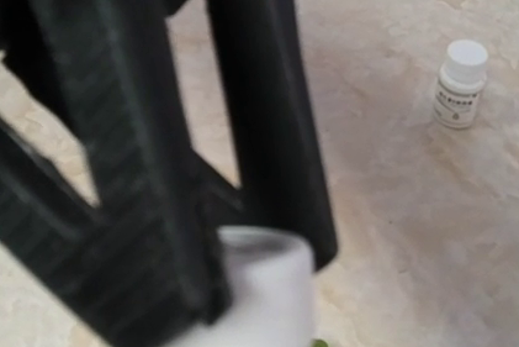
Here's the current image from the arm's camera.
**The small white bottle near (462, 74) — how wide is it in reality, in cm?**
I'd put it at 3.1 cm.

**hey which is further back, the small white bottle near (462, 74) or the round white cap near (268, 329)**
The small white bottle.

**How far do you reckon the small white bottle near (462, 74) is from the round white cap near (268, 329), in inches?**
About 15.0 in, straight-line.

